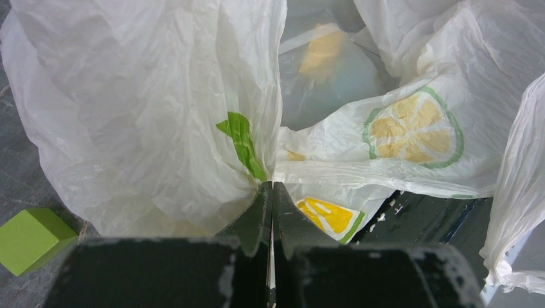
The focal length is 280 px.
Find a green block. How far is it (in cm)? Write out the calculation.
Pixel: (36, 234)
Opposite edges: (14, 216), (47, 261)
Size in the image = √((47 - 14)² + (261 - 216)²) = 56 px
Actual size ≈ 3.0 cm
Depth = focal length × actual size / size in the image = 280 × 3.0 / 56 = 15.0 cm
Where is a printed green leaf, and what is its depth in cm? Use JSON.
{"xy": [233, 126], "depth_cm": 12.7}
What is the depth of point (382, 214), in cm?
23.1
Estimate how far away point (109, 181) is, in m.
0.120
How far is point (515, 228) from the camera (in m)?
0.141
